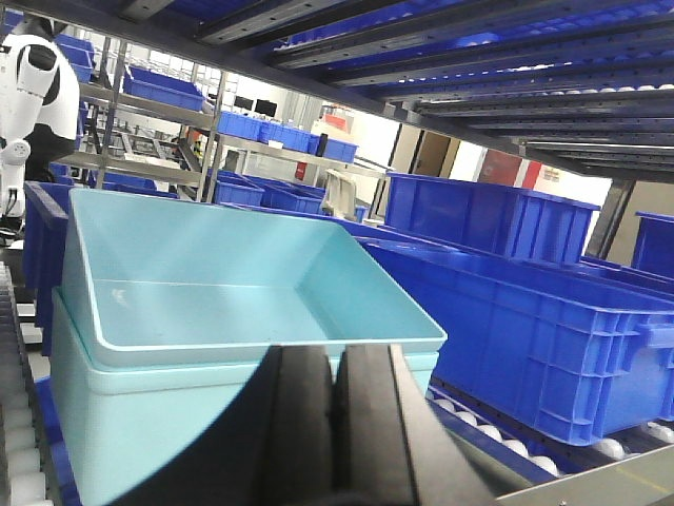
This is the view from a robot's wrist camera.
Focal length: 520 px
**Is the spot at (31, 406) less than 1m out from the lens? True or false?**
True.

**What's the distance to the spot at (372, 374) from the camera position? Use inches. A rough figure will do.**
Depth: 4in.

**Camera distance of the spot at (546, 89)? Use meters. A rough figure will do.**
About 0.92m from the camera.

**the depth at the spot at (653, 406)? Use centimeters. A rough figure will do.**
Approximately 72cm.

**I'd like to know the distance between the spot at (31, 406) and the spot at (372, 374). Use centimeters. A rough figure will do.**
approx 52cm

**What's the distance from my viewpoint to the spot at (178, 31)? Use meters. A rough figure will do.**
It's about 0.95m away.

